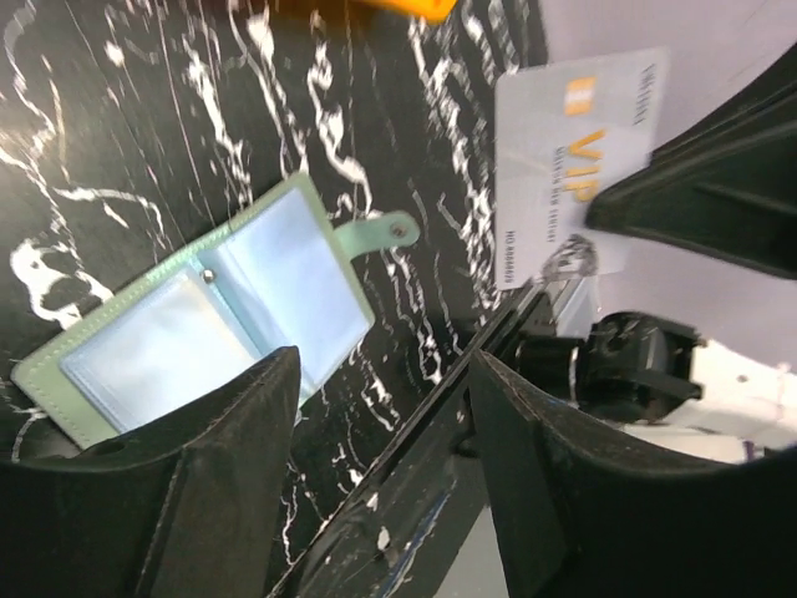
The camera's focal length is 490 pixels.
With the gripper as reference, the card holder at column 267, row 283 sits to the left.
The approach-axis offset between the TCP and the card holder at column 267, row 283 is 78mm.
